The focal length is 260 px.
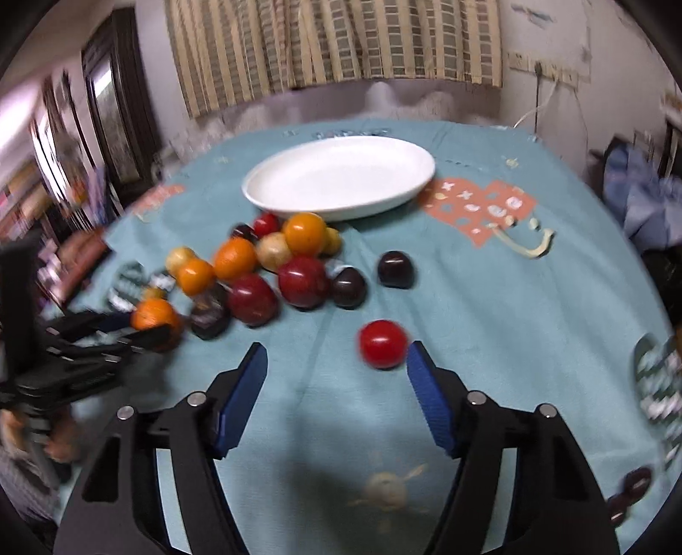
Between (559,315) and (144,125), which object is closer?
(559,315)

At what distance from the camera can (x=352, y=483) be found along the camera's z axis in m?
0.113

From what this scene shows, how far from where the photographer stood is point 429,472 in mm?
110

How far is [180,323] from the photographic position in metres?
0.207

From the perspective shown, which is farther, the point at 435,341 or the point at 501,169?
the point at 501,169

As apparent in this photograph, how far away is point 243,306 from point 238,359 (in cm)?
4.1

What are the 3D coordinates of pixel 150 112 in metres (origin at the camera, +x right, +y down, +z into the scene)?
(-1.169, -1.024, 1.061)

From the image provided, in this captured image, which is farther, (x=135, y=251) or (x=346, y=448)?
(x=135, y=251)

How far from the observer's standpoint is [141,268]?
0.287 metres

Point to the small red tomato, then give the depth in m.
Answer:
(382,344), 0.156 m

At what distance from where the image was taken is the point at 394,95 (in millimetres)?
878

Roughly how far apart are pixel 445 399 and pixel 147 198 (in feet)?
2.152

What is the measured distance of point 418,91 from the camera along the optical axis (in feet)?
2.752

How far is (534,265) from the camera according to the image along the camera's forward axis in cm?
19.7

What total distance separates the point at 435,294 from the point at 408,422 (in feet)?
0.335

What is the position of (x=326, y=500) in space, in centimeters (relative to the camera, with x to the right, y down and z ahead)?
(-0.7, 12.3, 10.7)

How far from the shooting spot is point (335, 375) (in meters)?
0.165

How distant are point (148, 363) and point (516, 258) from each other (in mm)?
354
